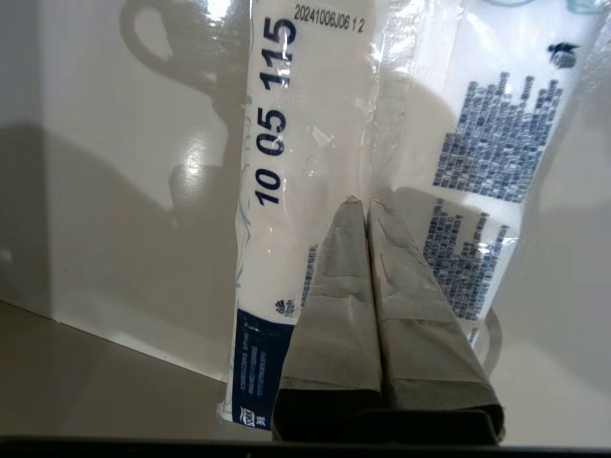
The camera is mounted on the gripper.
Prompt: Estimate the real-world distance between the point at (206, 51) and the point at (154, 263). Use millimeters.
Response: Roughly 111 mm.

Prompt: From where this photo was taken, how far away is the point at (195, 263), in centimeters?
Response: 21.8 cm or so.

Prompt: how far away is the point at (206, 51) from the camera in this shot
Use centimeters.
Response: 17.6 cm or so.

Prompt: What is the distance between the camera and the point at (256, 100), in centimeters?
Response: 14.8 cm.

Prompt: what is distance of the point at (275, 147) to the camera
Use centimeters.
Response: Close to 15.2 cm.

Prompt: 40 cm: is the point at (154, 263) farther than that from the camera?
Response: No.

